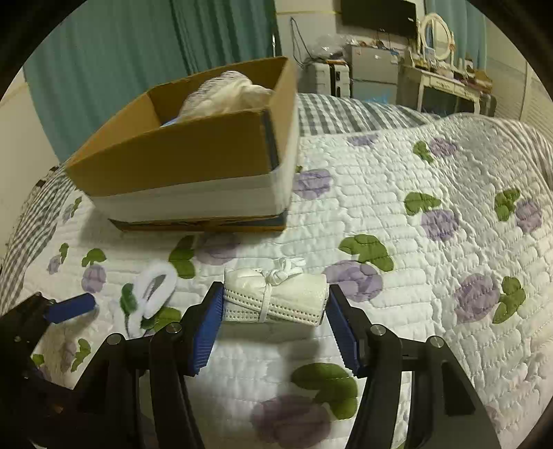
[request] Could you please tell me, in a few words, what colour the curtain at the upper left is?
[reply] Muted blue-green
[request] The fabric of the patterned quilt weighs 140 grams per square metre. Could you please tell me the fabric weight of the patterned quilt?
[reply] The quilt's fabric weighs 140 grams per square metre.
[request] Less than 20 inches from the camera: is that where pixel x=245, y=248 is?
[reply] yes
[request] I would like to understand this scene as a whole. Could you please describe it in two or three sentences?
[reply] A black gripper is holding a pale, rounded bundle above a quilt patterned with flowers and leaves. An open box with something crumpled inside rests on the quilt, and a small looped object lies nearby. A curtain, a dressing table and a mirror can be seen in the background.
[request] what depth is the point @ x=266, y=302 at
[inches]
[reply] about 4.1 inches
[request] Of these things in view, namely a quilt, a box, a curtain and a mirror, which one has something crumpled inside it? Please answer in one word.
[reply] Box
